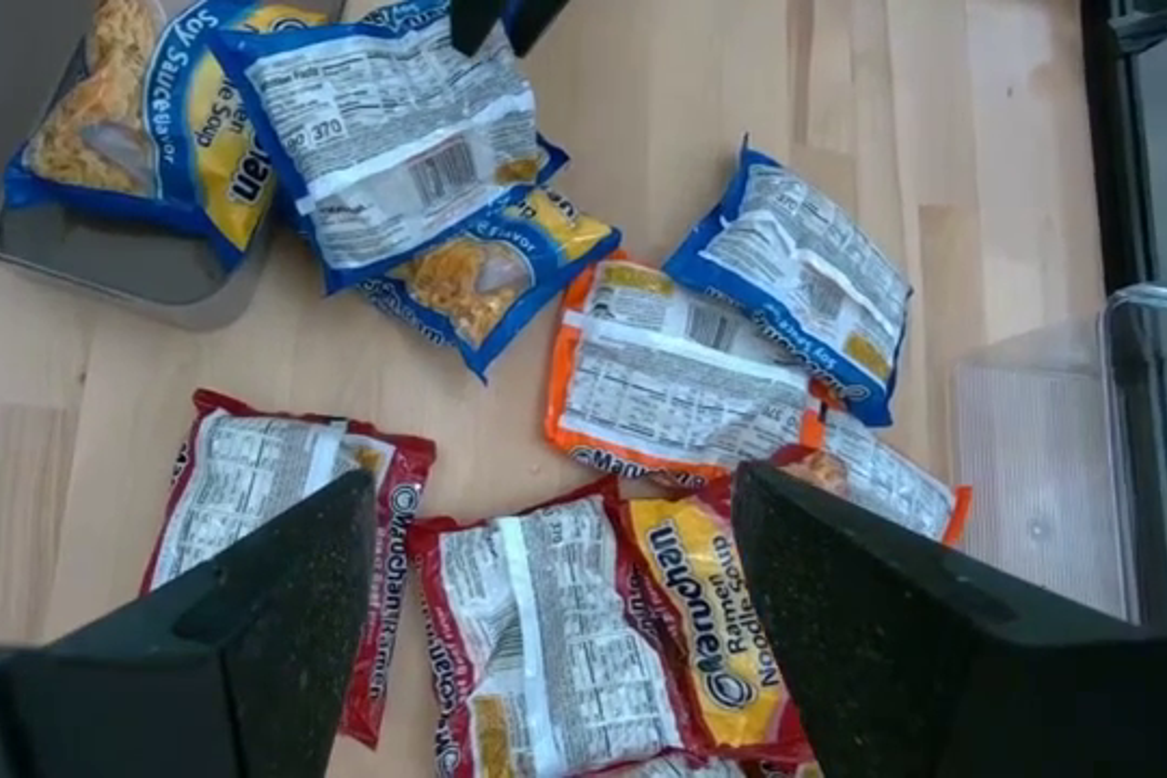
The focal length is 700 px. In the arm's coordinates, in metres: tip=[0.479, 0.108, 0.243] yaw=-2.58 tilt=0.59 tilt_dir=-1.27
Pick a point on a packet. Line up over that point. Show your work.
Packet: pixel (779, 256)
Going straight down, the gripper lands at: (423, 528)
Gap right in the picture ~ 0.181 m
Gap up in the picture ~ 0.140 m
Picture right, in the arm's axes = (cos(yaw), sin(yaw)) = (cos(-2.58), sin(-2.58)) = (-0.846, -0.533)
Picture up, in the arm's axes = (-sin(yaw), cos(yaw)) = (0.533, -0.846)
Move = gap right * picture right + gap up * picture up = 0.181 * (-0.846, -0.533) + 0.140 * (0.533, -0.846) = (-0.079, -0.215) m
Goal = tip + move = (0.479, 0.108) + (-0.079, -0.215) = (0.400, -0.107) m
Length of the move = sqrt((-0.079)**2 + (-0.215)**2) = 0.229 m
Lined up before the move (within 0.02 m)? 0.229 >= 0.02, so no
